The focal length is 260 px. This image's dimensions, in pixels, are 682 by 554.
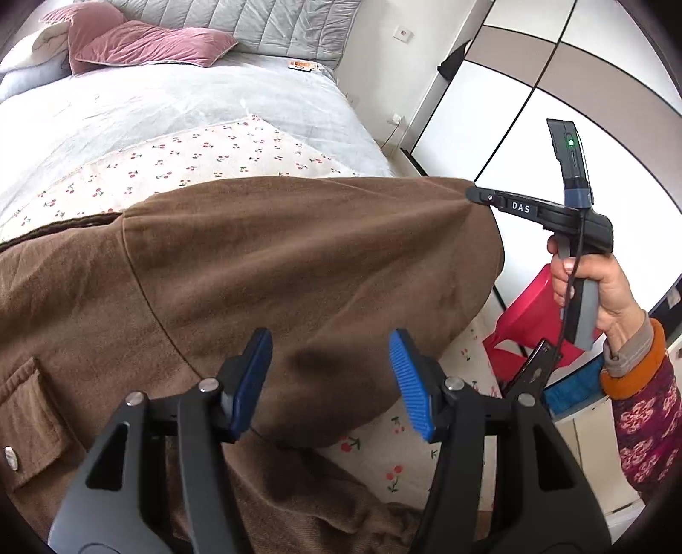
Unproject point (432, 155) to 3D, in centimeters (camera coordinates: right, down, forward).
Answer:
(63.9, -72.5, 144.3)

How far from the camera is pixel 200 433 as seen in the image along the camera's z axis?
5.1 centimetres

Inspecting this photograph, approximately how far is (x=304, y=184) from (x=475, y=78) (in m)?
1.534

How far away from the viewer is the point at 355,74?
1222 millimetres

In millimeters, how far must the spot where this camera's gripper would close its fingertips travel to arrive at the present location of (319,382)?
28

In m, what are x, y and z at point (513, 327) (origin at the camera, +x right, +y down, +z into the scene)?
(0.294, 0.091, 0.339)

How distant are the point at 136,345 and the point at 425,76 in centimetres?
184.5

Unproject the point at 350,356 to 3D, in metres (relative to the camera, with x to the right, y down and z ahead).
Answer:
(0.012, 0.052, 0.152)

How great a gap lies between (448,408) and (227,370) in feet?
0.236

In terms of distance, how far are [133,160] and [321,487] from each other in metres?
0.375

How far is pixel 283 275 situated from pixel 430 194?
193 mm

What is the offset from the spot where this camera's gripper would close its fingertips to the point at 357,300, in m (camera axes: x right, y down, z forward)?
(0.018, -0.015, 0.044)

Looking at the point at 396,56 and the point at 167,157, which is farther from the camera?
the point at 396,56

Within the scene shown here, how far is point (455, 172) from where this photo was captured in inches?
49.72

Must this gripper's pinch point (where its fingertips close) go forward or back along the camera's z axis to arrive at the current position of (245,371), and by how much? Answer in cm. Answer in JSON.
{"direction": "back", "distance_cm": 5.2}

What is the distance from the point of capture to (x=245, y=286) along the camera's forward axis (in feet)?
0.482

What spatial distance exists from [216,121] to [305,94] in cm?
39.0

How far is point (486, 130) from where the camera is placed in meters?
1.022

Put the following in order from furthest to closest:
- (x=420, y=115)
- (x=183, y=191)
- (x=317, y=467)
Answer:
(x=420, y=115), (x=183, y=191), (x=317, y=467)

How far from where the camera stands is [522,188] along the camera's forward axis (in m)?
0.865

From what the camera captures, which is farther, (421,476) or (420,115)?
(420,115)

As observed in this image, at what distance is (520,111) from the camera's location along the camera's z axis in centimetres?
80.1

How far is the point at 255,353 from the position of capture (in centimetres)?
9.1

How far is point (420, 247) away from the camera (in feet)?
0.732

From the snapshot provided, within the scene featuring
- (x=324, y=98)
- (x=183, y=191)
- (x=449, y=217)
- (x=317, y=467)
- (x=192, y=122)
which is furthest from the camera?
(x=324, y=98)

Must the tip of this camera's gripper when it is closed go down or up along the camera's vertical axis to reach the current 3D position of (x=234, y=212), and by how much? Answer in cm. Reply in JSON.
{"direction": "up", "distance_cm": 7.5}

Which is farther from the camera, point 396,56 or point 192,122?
point 396,56
